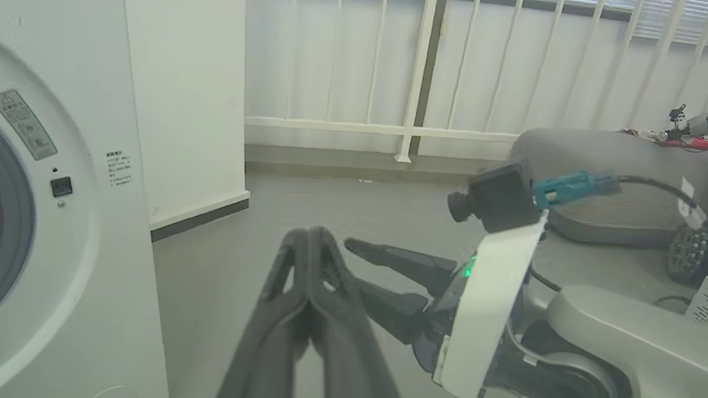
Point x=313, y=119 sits 2.04 metres from the camera.
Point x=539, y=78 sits 2.01 metres from the camera.
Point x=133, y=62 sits 0.98 metres from the camera.
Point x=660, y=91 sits 2.09 metres from the camera.
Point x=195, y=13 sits 1.09 metres from the camera.
